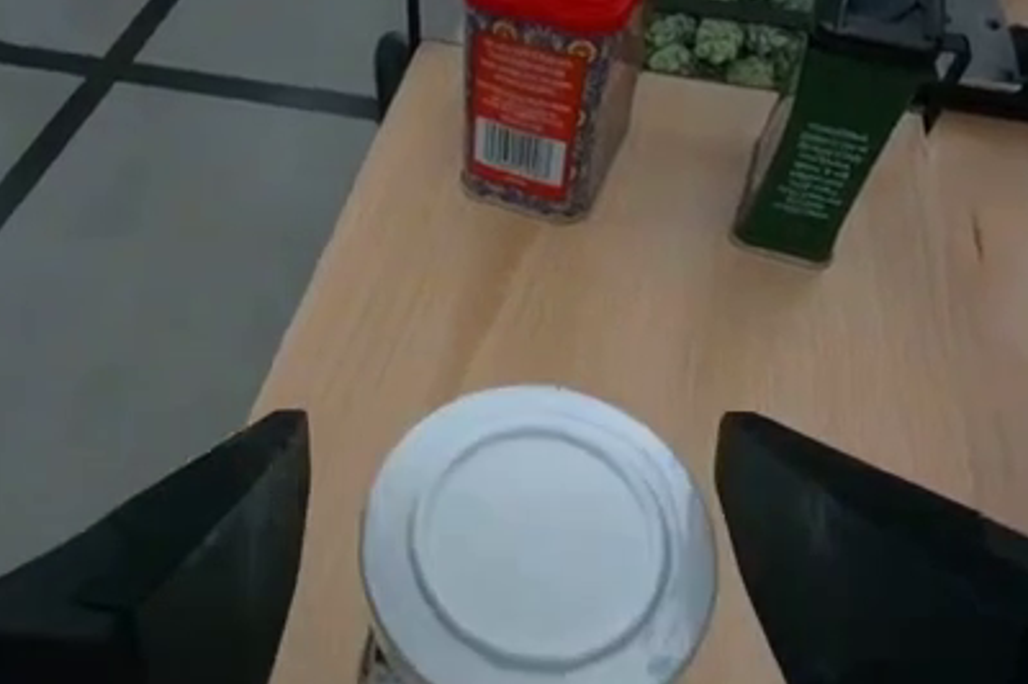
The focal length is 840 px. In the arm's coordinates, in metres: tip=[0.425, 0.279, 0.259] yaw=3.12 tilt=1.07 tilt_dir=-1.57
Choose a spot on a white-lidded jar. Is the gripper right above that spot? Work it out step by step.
White-lidded jar: at (538, 551)
Where the gripper would land: (520, 452)
Gap right in the picture ≈ 0.001 m
Gap up in the picture ≈ -0.014 m
Picture right, in the arm's axes = (cos(yaw), sin(yaw)) = (cos(3.12), sin(3.12)) = (-1.000, 0.022)
Picture up, in the arm's axes = (-sin(yaw), cos(yaw)) = (-0.022, -1.000)
Move = gap right · picture right + gap up · picture up = 0.001 · (-1.000, 0.022) + (-0.014) · (-0.022, -1.000) = (-0.001, 0.014) m
New position = tip + move = (0.425, 0.279) + (-0.001, 0.014) = (0.424, 0.293) m
Length of the move = √((-0.001)² + 0.014²) = 0.014 m
Lined up (within 0.02 m)? 0.014 < 0.02, so yes
